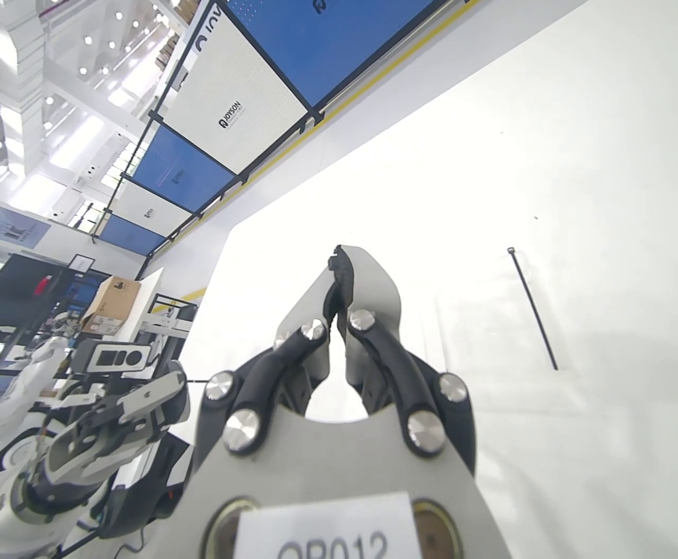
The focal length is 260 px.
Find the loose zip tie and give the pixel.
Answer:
(533, 308)

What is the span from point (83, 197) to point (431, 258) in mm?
6538

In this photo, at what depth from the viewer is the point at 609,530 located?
137mm

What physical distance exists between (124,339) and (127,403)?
1573mm

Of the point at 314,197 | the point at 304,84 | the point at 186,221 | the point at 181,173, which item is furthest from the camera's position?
the point at 186,221

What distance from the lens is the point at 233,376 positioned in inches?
2.75

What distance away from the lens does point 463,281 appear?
25.5 centimetres

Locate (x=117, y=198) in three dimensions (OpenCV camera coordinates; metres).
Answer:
(-3.474, -1.046, 3.604)

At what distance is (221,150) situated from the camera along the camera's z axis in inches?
111.47

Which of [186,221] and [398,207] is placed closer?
[398,207]

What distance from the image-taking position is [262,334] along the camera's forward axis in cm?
44.7

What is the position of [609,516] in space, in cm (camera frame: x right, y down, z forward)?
(15.9, 15.0, 13.9)

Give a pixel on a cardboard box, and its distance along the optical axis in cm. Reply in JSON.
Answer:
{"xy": [110, 303], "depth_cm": 145.8}

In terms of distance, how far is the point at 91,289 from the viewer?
375.6 cm

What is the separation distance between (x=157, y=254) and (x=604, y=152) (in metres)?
5.901

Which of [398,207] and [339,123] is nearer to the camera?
[398,207]

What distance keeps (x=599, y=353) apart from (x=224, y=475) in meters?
0.241

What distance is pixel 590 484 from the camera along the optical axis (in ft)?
0.490

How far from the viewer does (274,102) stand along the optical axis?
2306 mm
